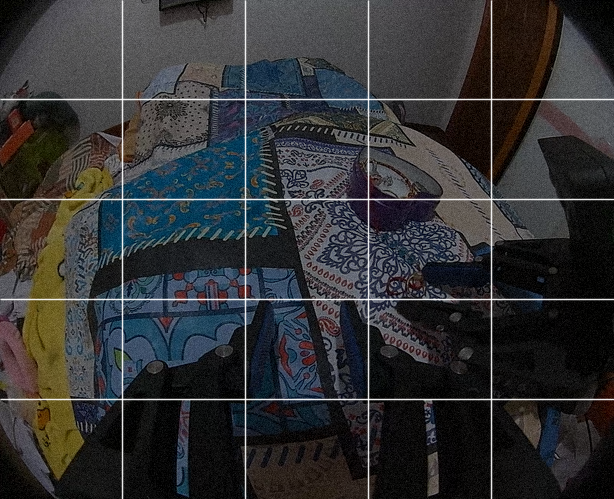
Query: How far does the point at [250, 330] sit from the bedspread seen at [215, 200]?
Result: about 16.1 centimeters
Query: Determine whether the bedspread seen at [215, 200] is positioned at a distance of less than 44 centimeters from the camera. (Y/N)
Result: Y
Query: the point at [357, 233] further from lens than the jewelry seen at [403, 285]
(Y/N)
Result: Y
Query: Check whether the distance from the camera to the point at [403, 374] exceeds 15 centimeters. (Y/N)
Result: N
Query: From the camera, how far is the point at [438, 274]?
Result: about 16.1 centimeters
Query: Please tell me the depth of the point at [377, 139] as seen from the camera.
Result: about 31.8 centimeters
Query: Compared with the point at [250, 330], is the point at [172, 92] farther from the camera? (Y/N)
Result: Y
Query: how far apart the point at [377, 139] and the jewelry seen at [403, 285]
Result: about 24.4 centimeters
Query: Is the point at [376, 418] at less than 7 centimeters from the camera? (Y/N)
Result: N
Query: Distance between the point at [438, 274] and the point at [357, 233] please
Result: about 7.4 centimeters
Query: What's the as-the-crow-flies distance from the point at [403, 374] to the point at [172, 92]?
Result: about 70.0 centimeters
